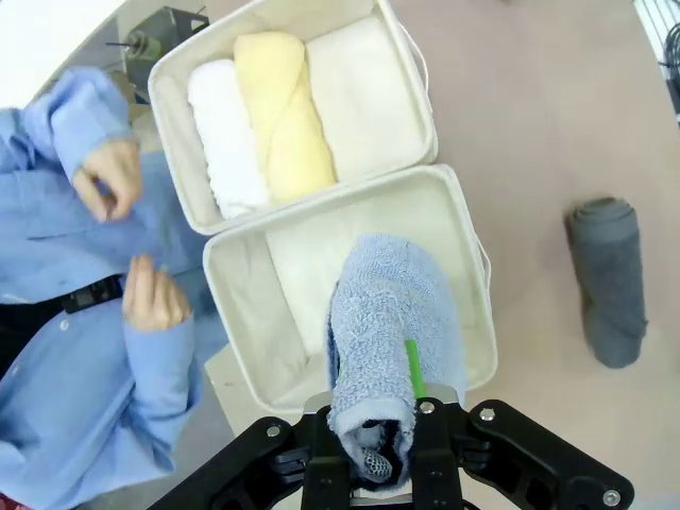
What's the distance to pixel [400, 344] from the camera position? I need it in millimetres.
127
Can you tell me which is farther away, pixel [41, 74] or pixel [478, 283]?
pixel [41, 74]
What is the depth value of pixel [463, 81]? I need it in millimetres.
419
Who's closer to the camera, pixel [193, 217] or pixel [435, 477]?
pixel [435, 477]
What is the Euclidean distance between pixel [435, 477] and pixel [193, 217]? I need it in millimetres.
398
Roughly how far is pixel [478, 283] from pixel [400, 344] in the actual scene? I need it in millimetres.
233
Find the distance between pixel [316, 473] and the camera. I need it in millimetres.
83
